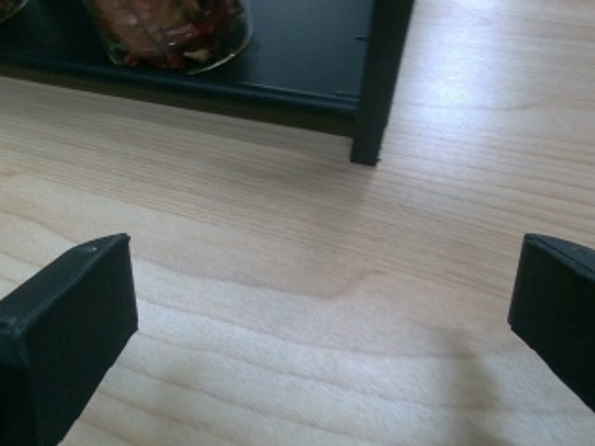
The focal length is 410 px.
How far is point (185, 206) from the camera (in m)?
0.139
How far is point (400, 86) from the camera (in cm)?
17.4
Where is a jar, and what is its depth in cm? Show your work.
Pixel: (174, 34)
Edges: (101, 36), (250, 36)
Apparent span = 250 - 101 = 149 px
Actual span ≈ 5.9 cm
Depth = focal length · actual span / apparent span = 410 · 5.9 / 149 = 16.2 cm
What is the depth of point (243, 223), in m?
0.134
